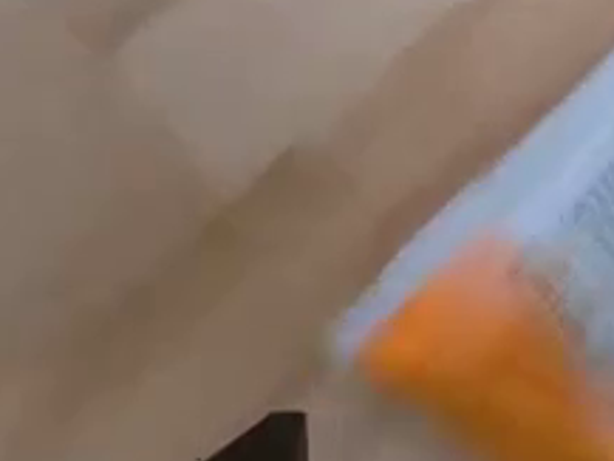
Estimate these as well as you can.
What is the distance between the camera and the point at (363,448)? Reply in plain English.
Answer: Somewhere near 12.2 centimetres.
Estimate the true distance between the point at (536,312) and the point at (193,236). Reply in plain English.
Answer: I'd say 4.4 centimetres.
From the camera, how far is the point at (193,236)? Reply in plain English.
Answer: Maybe 11.7 centimetres.
The point at (134,264) closer than 5 centimetres to the lens? (yes/no)
Answer: no
